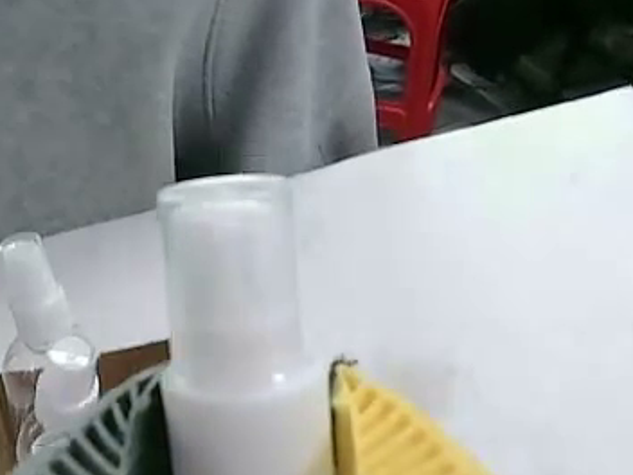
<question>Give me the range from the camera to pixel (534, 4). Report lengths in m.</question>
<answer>approximately 1.713m</answer>
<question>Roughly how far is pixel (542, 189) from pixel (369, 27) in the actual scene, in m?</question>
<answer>approximately 1.078m</answer>
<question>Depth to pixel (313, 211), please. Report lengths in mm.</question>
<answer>approximately 567mm</answer>
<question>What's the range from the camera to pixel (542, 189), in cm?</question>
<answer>approximately 61.9cm</answer>
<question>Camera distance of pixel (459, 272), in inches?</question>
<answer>approximately 21.2in</answer>
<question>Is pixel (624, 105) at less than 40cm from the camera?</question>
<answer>no</answer>
